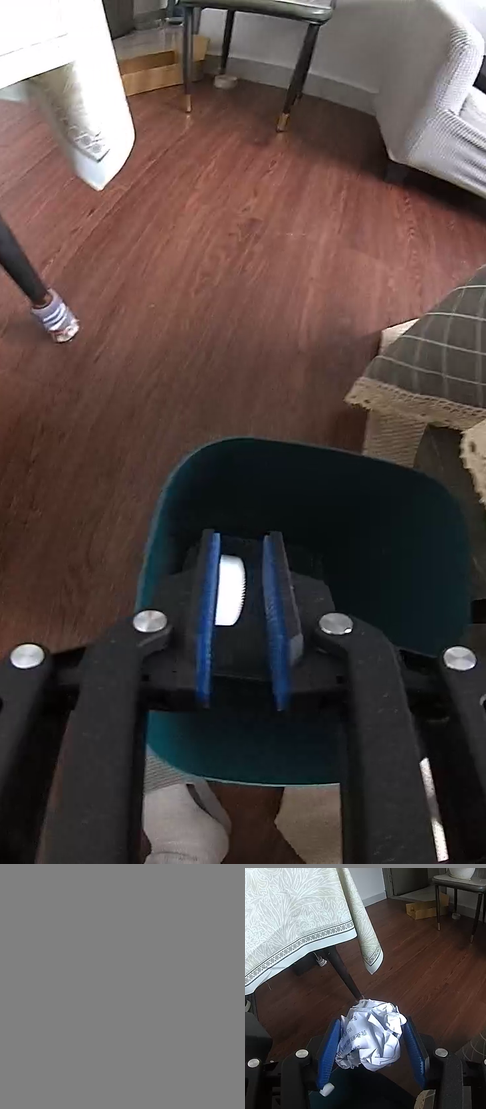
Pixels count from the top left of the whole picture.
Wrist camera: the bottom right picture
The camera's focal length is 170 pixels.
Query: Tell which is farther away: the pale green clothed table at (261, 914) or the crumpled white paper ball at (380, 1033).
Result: the pale green clothed table
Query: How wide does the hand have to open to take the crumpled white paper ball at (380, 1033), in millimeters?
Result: Probably around 39 mm.
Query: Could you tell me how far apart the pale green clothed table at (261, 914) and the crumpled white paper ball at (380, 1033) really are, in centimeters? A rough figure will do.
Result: Around 36 cm.
